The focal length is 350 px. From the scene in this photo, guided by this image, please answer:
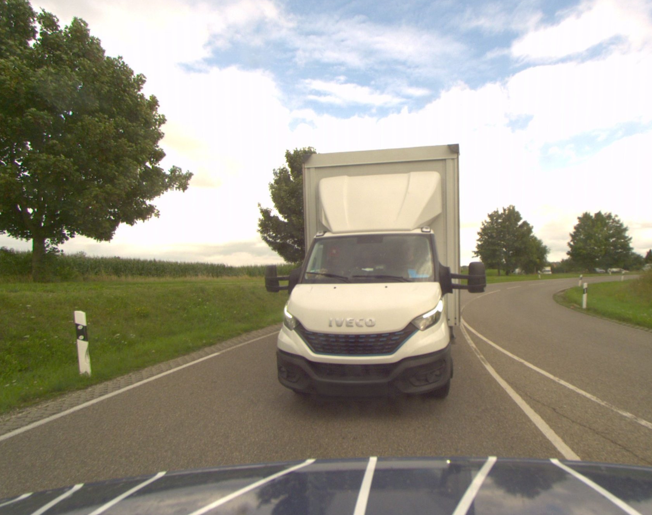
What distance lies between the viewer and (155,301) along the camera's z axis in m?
11.1

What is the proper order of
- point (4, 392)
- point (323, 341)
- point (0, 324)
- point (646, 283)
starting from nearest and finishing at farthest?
point (323, 341), point (4, 392), point (0, 324), point (646, 283)

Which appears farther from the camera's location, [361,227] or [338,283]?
[361,227]

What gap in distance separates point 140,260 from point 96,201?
60.3 ft

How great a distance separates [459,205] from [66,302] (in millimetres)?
9159

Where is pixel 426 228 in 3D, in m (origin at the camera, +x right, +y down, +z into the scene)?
(1.54, -0.43, 5.13)

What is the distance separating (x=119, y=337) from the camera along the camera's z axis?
8.81m

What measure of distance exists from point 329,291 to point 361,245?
999 millimetres

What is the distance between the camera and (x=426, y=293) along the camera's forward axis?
153 inches

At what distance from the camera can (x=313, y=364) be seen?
3.61 m

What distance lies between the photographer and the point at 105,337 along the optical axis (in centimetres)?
873

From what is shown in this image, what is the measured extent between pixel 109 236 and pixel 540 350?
17312 millimetres

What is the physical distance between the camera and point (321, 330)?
3.60 meters

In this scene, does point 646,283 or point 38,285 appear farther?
point 646,283

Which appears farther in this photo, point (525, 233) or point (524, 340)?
point (525, 233)

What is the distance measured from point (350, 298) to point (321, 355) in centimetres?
82

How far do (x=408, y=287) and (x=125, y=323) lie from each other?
26.2 feet

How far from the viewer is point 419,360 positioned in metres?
3.48

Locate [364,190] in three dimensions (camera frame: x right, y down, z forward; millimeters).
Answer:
(671, -1067, 5657)

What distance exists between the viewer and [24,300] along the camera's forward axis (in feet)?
28.7

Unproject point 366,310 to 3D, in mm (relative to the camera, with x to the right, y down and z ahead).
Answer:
(498, 596, 3918)

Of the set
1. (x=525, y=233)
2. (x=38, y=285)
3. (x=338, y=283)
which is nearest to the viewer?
(x=338, y=283)

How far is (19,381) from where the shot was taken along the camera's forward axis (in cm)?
661
